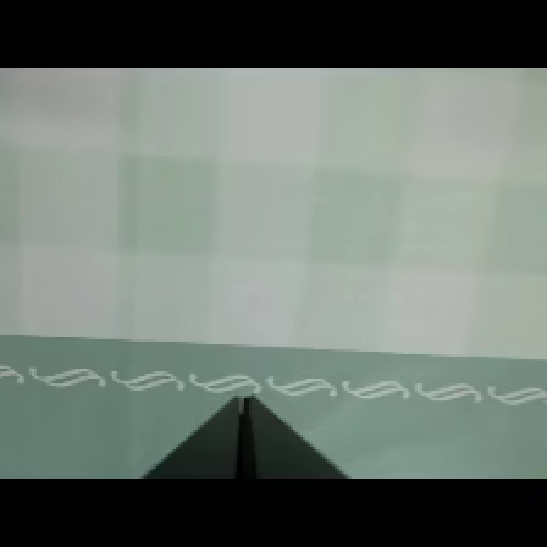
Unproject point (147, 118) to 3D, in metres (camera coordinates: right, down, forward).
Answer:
(-0.037, -0.076, 0.230)

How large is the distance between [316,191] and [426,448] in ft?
0.469

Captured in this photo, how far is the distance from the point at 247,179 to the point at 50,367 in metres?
0.125

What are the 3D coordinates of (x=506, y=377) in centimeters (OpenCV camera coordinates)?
(13.2, 3.6, 27.5)

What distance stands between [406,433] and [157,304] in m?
0.140

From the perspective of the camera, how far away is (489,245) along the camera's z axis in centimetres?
25.4

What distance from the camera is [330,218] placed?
0.246 meters

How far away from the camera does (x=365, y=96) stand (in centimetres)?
23.2

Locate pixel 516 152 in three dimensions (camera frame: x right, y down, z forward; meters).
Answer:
(0.121, -0.065, 0.243)

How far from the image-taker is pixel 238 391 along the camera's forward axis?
0.269 metres

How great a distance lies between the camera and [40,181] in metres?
0.234

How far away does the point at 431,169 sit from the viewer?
24.3 cm

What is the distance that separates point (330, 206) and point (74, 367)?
0.138 meters

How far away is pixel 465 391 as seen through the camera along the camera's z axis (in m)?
0.276

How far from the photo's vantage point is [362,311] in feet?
0.854

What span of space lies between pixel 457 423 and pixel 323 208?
0.428 ft

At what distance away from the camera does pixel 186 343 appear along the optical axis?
260 mm

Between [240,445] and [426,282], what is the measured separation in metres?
0.134
